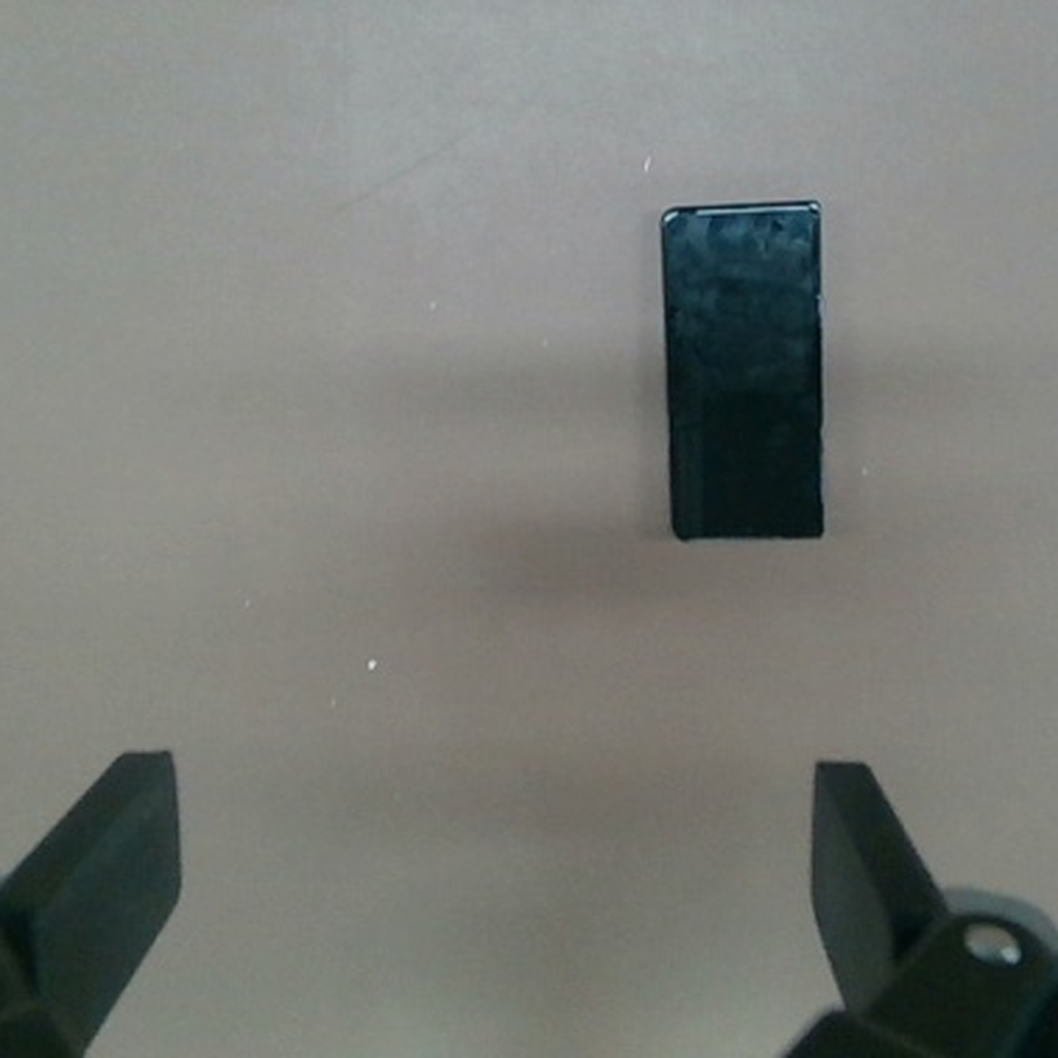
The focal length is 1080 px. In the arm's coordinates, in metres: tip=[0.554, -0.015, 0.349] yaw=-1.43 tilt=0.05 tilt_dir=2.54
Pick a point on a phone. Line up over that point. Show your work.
Phone: at (741, 263)
Where the gripper would land: (572, 404)
Gap right in the picture ≈ 0.077 m
Gap up in the picture ≈ 0.065 m
Picture right, in the arm's axes = (cos(yaw), sin(yaw)) = (cos(-1.43), sin(-1.43)) = (0.140, -0.990)
Picture up, in the arm's axes = (-sin(yaw), cos(yaw)) = (0.990, 0.140)
Move = gap right × picture right + gap up × picture up = 0.077 × (0.140, -0.990) + 0.065 × (0.990, 0.140) = (0.075, -0.067) m
Goal = tip + move = (0.554, -0.015) + (0.075, -0.067) = (0.629, -0.082) m
Distance to move = √(0.075² + (-0.067)²) = 0.101 m
Already lined up (within 0.02 m)? 0.101 ≥ 0.02, so no
